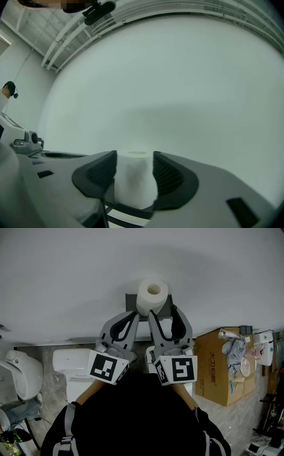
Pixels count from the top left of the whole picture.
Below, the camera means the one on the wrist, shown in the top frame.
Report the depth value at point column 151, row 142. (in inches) That's 7.6 in.
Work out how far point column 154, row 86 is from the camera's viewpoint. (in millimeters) It's about 249 mm away.
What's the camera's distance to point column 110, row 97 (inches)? Roughly 11.0 in from the viewpoint.
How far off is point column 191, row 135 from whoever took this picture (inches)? It's 7.0 in away.
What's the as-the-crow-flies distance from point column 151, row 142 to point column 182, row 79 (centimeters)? 22.1 cm or so.
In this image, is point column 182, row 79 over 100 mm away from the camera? yes
